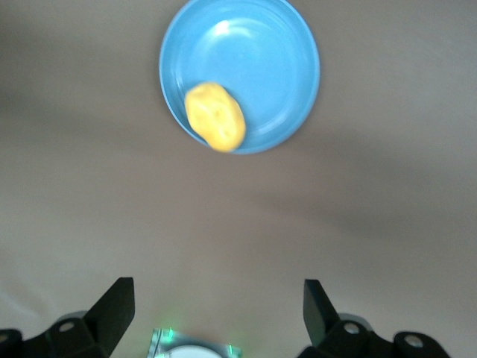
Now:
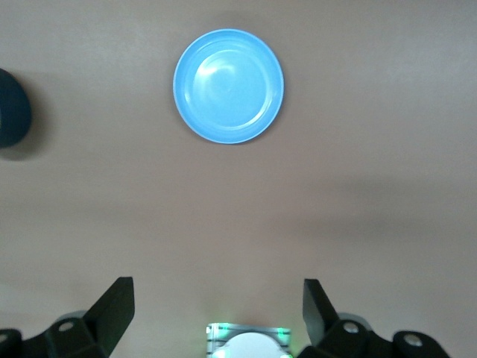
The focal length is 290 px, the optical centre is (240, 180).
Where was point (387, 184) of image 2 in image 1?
[400, 240]
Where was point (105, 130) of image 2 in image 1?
[54, 87]
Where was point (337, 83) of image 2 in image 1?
[386, 108]
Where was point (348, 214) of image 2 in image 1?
[343, 261]
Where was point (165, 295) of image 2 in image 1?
hidden
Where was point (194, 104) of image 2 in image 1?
[187, 86]
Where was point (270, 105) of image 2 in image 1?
[291, 115]
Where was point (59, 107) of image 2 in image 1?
out of view
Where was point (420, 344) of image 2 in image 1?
on the gripper
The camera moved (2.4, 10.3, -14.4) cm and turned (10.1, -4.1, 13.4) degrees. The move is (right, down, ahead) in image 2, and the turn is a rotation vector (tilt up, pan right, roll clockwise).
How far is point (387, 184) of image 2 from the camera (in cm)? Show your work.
Same point in image 1: (400, 240)
Lens distortion: small
With the camera's turn undone = (400, 240) rotated by (-10.1, 4.1, -13.4) degrees = (453, 254)
Parallax in y = 254 - 184 = 70 px
Pixels from centre = 254 - 180 = 74 px
Depth = (focal length · move down - pixels from centre · move ahead) / parallax = (290 · 10.3 - 74 · (-14.4)) / 70 = (2987 - (-1065.6)) / 70 = 4052.6 / 70 = 57.9 cm
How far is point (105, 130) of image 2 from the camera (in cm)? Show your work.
Same point in image 1: (54, 87)
Lens distortion: small
With the camera's turn undone = (54, 87) rotated by (-10.1, 4.1, -13.4) degrees = (77, 183)
Parallax in y = 183 - 130 = 53 px
Pixels from centre = 183 - 180 = 3 px
Depth = (focal length · move down - pixels from centre · move ahead) / parallax = (290 · 10.3 - 3 · (-14.4)) / 53 = (2987 - (-43.2)) / 53 = 3030.2 / 53 = 57.2 cm
